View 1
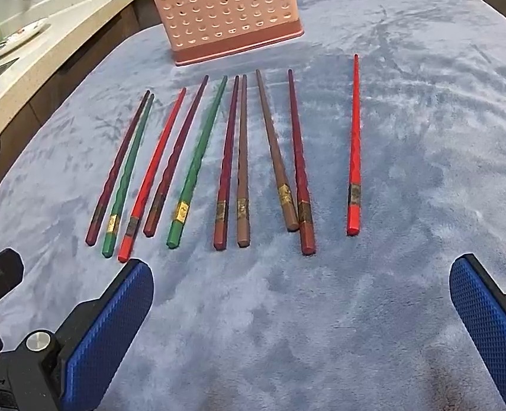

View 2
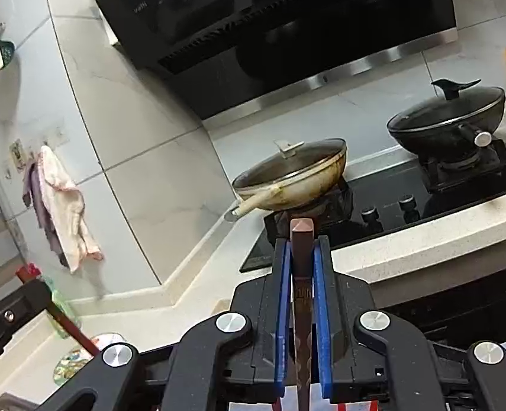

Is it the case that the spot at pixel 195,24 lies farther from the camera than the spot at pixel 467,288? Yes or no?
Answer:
Yes.
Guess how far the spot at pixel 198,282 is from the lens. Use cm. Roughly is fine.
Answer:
Approx. 94 centimeters.
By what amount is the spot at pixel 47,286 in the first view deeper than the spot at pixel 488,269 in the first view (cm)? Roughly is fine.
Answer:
Approx. 8 centimeters.
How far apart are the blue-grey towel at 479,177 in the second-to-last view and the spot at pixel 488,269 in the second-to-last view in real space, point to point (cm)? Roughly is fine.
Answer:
Approx. 8 centimeters.
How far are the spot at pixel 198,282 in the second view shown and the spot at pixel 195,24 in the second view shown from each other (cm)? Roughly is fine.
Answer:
Approx. 66 centimeters.
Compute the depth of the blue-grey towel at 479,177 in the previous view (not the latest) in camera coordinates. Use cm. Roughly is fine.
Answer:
Approx. 22 centimeters.
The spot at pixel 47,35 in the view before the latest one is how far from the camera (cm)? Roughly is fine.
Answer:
Approx. 65 centimeters.
